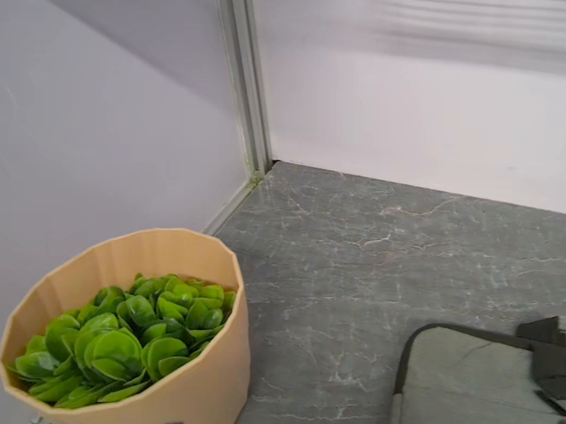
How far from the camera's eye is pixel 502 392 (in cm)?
25.2

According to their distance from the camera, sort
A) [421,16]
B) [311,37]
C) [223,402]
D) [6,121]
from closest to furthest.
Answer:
[223,402], [6,121], [421,16], [311,37]

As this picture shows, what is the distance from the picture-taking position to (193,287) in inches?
10.00

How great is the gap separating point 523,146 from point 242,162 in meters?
0.419

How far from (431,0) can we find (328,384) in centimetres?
42.0

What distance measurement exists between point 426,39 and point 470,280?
0.286 meters

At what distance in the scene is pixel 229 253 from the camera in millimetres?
275

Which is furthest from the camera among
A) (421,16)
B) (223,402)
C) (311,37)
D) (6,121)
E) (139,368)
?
(311,37)

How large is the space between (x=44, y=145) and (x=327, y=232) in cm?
29.3

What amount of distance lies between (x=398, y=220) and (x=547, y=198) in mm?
224

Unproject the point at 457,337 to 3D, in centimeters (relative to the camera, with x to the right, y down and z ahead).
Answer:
(15.8, 10.7, 29.9)

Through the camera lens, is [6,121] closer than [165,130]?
Yes

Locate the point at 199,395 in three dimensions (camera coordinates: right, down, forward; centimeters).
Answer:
(-4.9, 10.5, 22.8)

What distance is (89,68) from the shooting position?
0.379 metres

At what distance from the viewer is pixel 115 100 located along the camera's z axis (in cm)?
40.8

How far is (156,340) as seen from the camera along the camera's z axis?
214mm

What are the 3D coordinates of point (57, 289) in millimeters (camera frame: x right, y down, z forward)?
(-147, 50, 277)

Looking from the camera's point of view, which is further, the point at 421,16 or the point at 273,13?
the point at 273,13

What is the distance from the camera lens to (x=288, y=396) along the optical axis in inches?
12.32

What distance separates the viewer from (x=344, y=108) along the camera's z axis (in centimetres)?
53.8

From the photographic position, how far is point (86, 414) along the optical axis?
7.60 inches

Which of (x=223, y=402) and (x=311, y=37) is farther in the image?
(x=311, y=37)

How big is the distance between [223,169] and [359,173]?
208 millimetres
